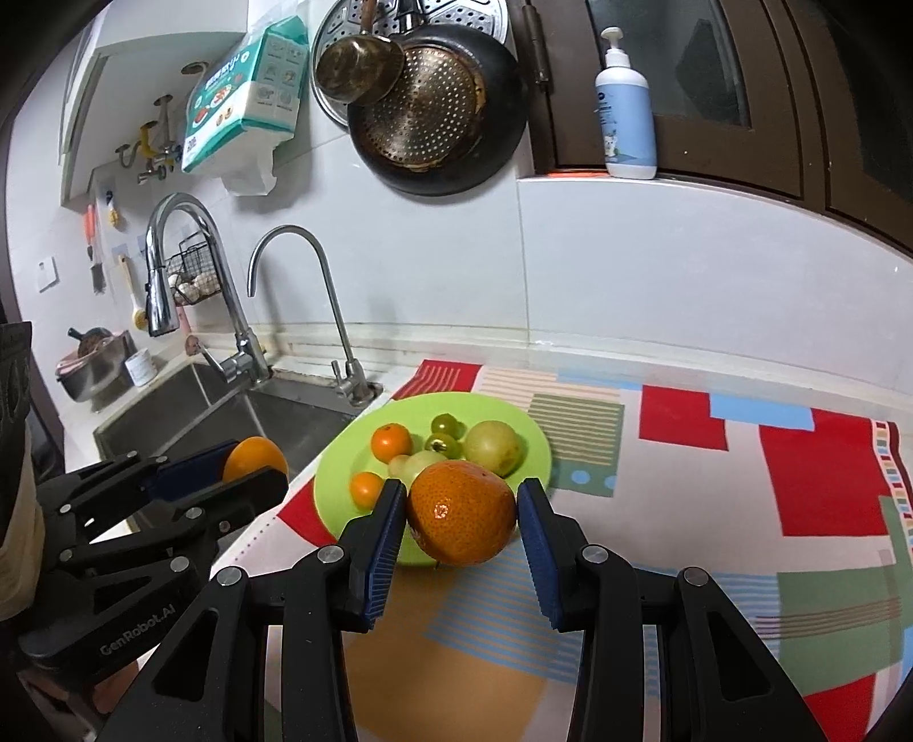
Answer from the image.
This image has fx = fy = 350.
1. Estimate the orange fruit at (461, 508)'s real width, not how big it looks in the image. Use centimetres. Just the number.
3.7
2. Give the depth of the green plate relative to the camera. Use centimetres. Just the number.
33.4
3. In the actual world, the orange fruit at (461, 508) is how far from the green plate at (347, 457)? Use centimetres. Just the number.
25.7
